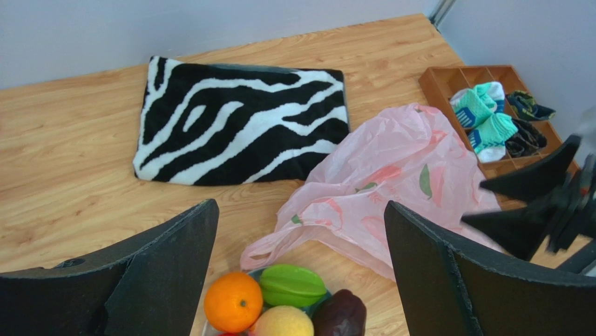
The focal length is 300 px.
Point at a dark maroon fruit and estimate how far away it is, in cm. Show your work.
Location: (340, 314)
Opposite edges: (314, 312), (366, 312)
Size in pixels = 366 − 314 = 52 px
Physical size ≈ 7.0 cm
Distance = focal length × physical size / size in pixels = 300 × 7.0 / 52 = 40.4 cm
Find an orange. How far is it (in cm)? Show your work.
Location: (233, 304)
Opposite edges: (204, 302), (262, 302)
Size in pixels = 262 − 204 = 58 px
Physical size ≈ 7.4 cm
Distance = focal length × physical size / size in pixels = 300 × 7.4 / 58 = 38.3 cm
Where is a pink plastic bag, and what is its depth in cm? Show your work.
Location: (402, 160)
Opposite edges: (343, 141), (380, 274)
Size in pixels = √((380 − 343)² + (274 − 141)²) = 138 px
Physical size ≈ 22.7 cm
Distance = focal length × physical size / size in pixels = 300 × 22.7 / 138 = 49.3 cm
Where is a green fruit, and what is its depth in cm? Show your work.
Location: (292, 286)
Opposite edges: (259, 283), (326, 288)
Size in pixels = √((326 − 259)² + (288 − 283)²) = 67 px
Physical size ≈ 9.7 cm
Distance = focal length × physical size / size in pixels = 300 × 9.7 / 67 = 43.4 cm
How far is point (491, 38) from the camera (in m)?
0.798
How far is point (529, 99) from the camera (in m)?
0.716
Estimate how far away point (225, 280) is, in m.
0.393
